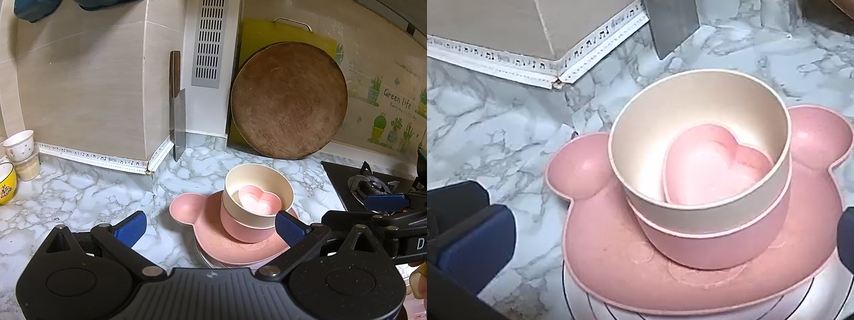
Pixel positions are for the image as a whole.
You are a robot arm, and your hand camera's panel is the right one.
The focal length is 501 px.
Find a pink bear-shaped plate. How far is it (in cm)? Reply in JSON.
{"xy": [616, 261], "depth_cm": 34.1}
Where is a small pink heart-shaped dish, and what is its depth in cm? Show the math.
Position in the image: (712, 167)
Edges: (662, 170), (765, 154)
Size in the image = sqrt((765 - 662)^2 + (170 - 154)^2) = 104 px
Real size ≈ 7.0 cm
Depth = focal length * real size / size in the image = 501 * 7.0 / 104 = 33.7 cm
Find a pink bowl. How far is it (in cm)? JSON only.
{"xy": [716, 240], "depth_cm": 28.9}
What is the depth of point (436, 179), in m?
0.489
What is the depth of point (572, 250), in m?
0.330
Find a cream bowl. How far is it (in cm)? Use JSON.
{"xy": [635, 154], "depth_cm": 32.6}
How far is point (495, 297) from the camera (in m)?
0.354
